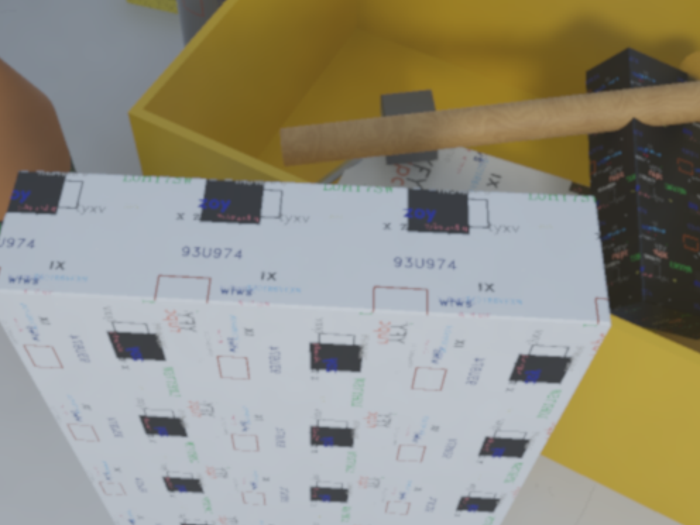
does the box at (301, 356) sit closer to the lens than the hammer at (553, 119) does yep
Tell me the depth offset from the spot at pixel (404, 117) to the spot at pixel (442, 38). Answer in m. 0.196 m
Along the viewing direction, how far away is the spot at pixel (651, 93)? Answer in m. 0.588 m
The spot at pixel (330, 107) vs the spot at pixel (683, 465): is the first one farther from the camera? yep
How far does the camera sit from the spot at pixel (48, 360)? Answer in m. 0.353 m
